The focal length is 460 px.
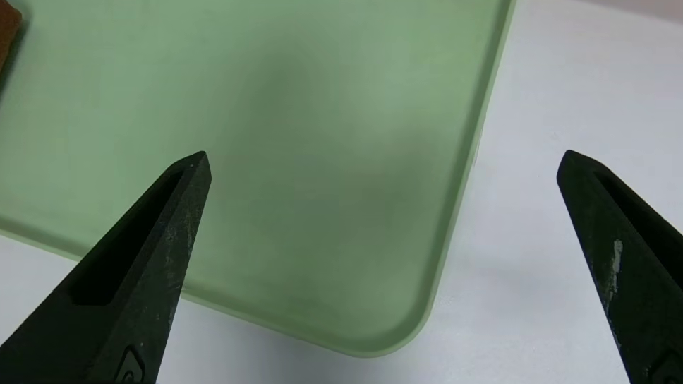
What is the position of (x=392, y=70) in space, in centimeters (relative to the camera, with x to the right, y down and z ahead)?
(2.9, -6.9, 26.0)

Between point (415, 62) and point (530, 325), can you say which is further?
point (415, 62)

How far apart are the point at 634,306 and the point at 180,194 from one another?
9.3 centimetres

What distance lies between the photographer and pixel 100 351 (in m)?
0.064

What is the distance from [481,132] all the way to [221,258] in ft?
0.518

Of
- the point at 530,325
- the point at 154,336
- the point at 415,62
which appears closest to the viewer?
the point at 154,336

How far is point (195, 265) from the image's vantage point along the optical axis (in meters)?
0.250

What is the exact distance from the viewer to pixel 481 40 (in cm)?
25.9

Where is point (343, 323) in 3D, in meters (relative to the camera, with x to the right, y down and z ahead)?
(0.001, 0.068, 0.239)

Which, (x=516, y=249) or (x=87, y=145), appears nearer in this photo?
(x=516, y=249)

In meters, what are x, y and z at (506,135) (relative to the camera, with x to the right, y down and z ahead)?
(0.091, -0.031, 0.252)

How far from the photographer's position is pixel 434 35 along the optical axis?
10.31 inches

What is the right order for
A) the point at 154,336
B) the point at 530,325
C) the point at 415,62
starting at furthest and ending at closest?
the point at 415,62 → the point at 530,325 → the point at 154,336

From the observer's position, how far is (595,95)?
0.828ft

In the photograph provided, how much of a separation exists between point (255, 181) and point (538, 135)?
0.520ft

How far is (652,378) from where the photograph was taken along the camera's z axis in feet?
0.259

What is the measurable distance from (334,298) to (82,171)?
0.531 ft

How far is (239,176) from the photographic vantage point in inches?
10.09

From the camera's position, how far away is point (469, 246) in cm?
24.3

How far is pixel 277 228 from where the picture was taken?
0.820ft

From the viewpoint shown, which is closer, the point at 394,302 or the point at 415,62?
the point at 394,302

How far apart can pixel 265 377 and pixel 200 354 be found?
3.7 cm

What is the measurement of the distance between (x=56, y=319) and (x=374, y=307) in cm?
18.5
